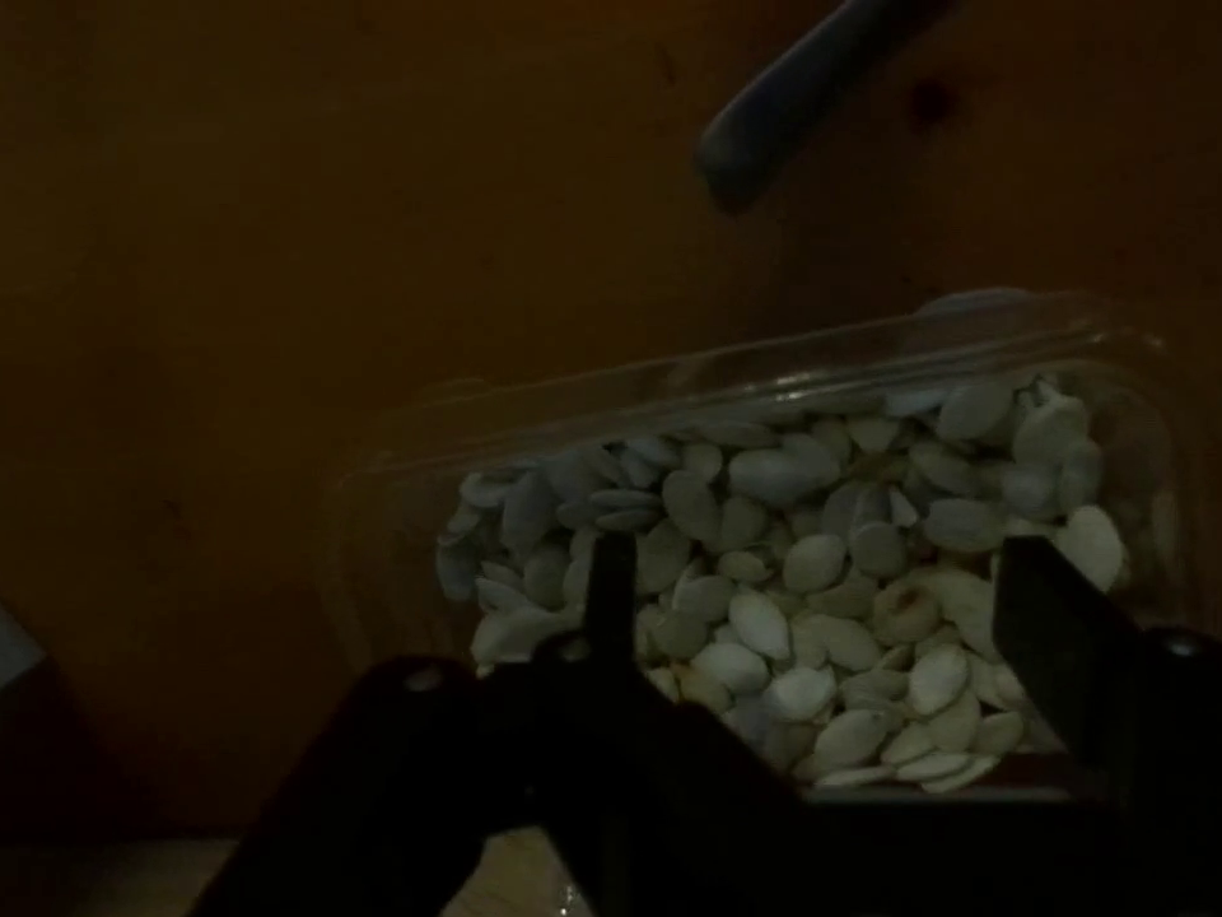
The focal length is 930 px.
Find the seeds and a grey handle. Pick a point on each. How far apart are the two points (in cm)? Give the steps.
Seeds: pixel (761, 624), depth ~ 22.1 cm
Grey handle: pixel (800, 102), depth ~ 20.7 cm
Difference in the image plane ~ 11.8 cm
Depth difference = 22.1 - 20.7 = 1.4 cm
Total distance = sqrt(difference in the image plane**2 + depth difference**2) = sqrt(11.8**2 + 1.4**2) = 11.9 cm
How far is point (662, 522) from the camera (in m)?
0.218
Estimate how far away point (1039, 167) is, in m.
0.209
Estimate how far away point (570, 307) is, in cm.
24.1
